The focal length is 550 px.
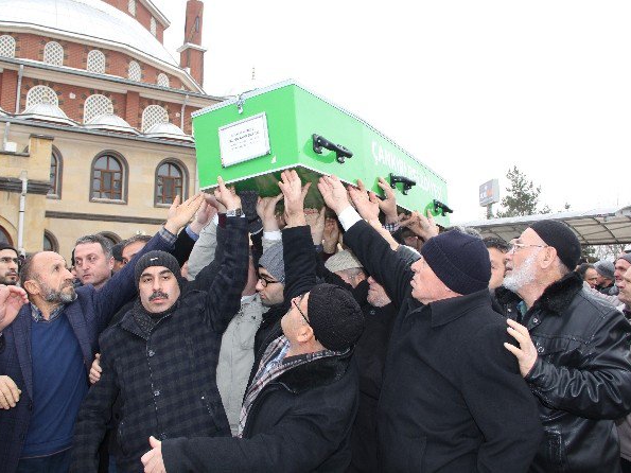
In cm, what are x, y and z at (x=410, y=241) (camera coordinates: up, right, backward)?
(-5, 92, -530)

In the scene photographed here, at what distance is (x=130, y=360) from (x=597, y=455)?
2.44 metres

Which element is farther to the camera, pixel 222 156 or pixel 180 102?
pixel 180 102

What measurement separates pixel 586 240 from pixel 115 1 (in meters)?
40.4

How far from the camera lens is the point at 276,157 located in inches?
120

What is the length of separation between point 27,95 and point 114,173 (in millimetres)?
7725

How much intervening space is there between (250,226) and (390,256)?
136cm

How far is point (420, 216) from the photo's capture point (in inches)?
163

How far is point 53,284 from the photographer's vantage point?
3.58 meters

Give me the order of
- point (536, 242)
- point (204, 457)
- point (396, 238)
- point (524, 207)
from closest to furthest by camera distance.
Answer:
point (204, 457) → point (536, 242) → point (396, 238) → point (524, 207)

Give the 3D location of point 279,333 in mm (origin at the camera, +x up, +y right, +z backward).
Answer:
(-515, -191, -2926)

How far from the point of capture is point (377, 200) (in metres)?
3.52

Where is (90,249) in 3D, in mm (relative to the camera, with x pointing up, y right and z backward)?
(-114, -1931, -4732)

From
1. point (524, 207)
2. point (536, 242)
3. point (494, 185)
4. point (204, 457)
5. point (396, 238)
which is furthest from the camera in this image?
point (524, 207)

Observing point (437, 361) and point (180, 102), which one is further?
point (180, 102)

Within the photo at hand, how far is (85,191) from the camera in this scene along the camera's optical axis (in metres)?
26.2

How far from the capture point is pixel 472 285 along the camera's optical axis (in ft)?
8.28

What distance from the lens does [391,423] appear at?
2.46 meters

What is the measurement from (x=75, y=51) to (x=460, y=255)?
36638mm

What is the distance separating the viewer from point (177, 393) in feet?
9.93

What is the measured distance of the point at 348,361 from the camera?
254cm

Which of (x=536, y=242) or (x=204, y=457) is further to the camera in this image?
(x=536, y=242)

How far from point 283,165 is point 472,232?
1.63 metres
